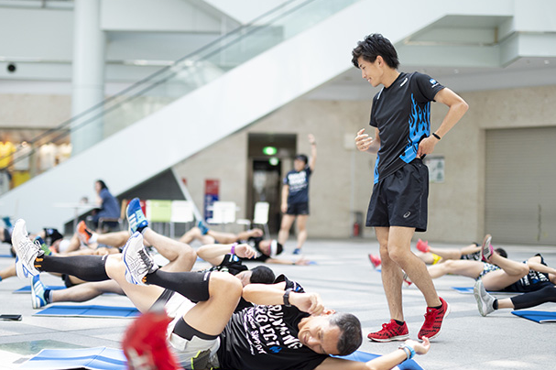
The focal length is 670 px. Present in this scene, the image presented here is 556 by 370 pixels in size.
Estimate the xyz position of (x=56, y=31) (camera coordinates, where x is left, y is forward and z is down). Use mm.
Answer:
(6214, 18386, -4301)

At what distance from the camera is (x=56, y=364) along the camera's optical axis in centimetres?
329

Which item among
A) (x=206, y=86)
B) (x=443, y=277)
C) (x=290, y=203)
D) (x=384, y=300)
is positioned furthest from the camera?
(x=206, y=86)

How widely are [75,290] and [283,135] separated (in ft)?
50.8

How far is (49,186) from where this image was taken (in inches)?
605

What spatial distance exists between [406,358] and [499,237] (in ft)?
54.5

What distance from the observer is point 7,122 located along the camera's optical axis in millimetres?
19742

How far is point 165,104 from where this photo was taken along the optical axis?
49.8 feet

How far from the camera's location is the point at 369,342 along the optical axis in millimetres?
4235

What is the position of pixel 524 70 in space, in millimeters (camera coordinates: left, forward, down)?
(-6581, 17957, -3051)

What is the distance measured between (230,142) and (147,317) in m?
18.6

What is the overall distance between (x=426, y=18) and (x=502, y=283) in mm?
9798

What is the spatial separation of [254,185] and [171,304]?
58.0 ft

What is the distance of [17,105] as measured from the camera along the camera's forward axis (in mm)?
19666

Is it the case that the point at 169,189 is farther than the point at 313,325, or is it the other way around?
the point at 169,189

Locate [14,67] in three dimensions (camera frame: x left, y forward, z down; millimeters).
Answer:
(7582, 18826, -3382)

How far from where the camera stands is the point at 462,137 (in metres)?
19.1

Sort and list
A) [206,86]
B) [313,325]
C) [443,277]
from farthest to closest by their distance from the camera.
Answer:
[206,86]
[443,277]
[313,325]

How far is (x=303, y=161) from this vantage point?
39.8 feet

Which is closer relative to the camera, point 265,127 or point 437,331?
point 437,331

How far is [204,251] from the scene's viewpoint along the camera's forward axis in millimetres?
5708

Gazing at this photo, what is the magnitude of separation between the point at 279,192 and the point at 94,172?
7.43m

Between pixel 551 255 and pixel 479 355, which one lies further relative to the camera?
pixel 551 255
